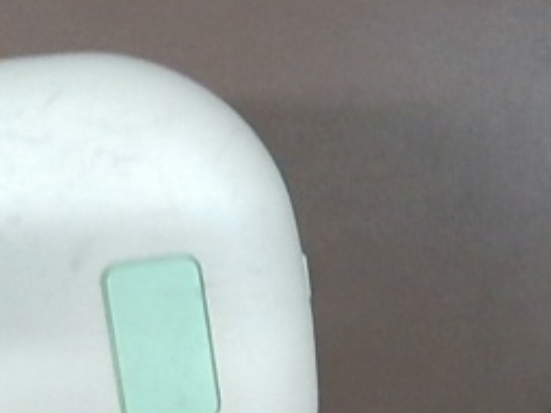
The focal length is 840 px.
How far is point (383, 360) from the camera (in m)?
0.399
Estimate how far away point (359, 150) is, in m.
0.392
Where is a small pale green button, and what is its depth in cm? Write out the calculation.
Position in the image: (158, 312)
Edge pixels: (114, 349), (210, 336)
Span in pixels = √((210 - 114)² + (349 - 336)²) = 97 px
True span ≈ 2.5 cm
Depth = focal length · true span / span in pixels = 840 · 2.5 / 97 = 21.6 cm
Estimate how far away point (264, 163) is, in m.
0.229
